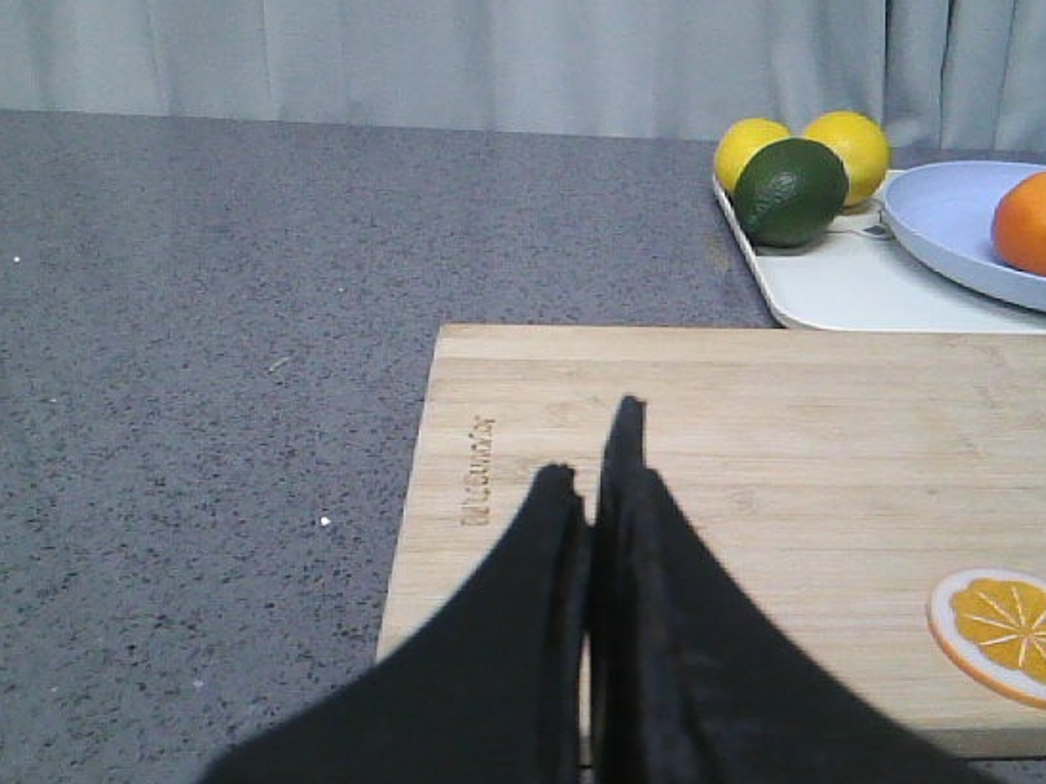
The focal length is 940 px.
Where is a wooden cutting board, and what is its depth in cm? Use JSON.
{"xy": [849, 469], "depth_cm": 38.5}
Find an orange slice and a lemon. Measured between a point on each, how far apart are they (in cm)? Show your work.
Orange slice: at (1012, 630), depth ≈ 30.8 cm
Lemon: at (748, 134), depth ≈ 67.0 cm
Difference in the image plane ≈ 23.6 cm
Depth difference = 67.0 − 30.8 = 36.2 cm
Distance = √(difference in the image plane² + depth difference²) = √(23.6² + 36.2²) = 43.2 cm
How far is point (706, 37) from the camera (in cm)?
79.9
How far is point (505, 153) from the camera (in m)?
0.775
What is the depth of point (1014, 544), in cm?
35.0
